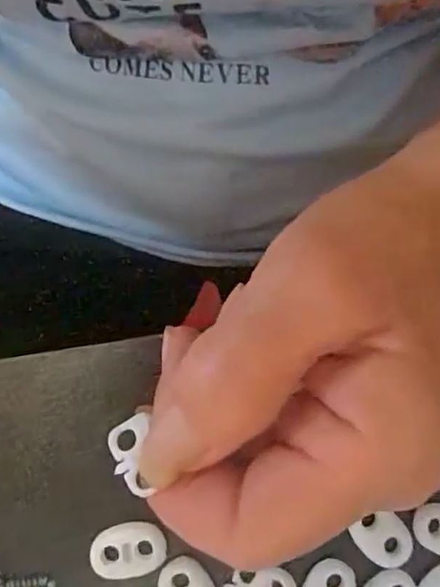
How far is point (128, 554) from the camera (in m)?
0.169
